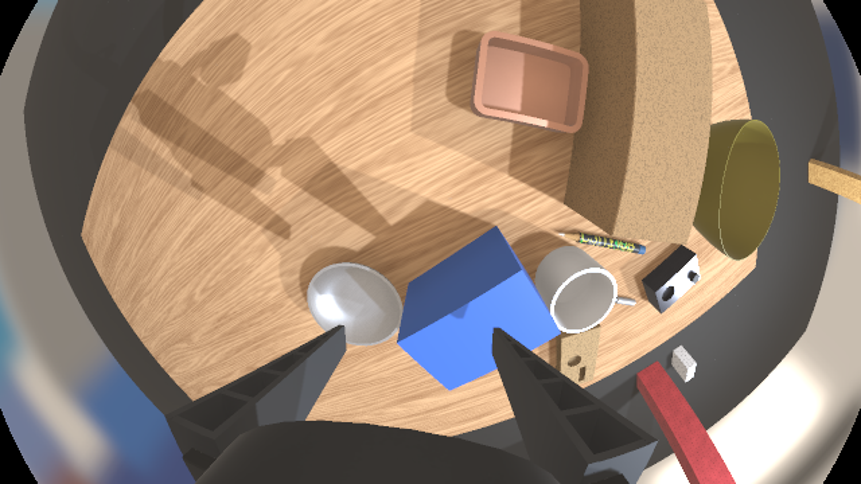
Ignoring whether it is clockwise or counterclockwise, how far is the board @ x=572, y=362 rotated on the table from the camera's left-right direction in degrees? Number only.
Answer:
76
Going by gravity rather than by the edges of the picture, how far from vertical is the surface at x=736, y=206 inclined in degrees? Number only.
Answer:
16
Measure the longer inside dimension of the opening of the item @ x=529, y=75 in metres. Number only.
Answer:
0.08
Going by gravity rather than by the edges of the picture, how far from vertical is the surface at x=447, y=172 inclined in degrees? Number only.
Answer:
90
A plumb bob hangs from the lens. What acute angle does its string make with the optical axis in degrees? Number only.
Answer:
22
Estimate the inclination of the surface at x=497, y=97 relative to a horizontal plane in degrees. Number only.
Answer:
0
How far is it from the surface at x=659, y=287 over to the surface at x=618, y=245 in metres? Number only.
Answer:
0.08
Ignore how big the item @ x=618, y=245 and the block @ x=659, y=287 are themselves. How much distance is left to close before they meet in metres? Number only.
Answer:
0.04
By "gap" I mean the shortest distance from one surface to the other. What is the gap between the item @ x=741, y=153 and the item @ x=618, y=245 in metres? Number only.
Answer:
0.06
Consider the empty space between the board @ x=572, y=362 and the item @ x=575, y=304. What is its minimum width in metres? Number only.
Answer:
0.04
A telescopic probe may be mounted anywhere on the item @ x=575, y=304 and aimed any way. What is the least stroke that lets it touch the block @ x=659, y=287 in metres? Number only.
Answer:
0.08
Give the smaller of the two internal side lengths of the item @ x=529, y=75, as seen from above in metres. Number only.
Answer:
0.06
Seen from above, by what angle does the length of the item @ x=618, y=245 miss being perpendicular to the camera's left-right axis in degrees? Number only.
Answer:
86
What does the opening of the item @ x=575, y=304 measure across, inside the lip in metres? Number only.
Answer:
0.06
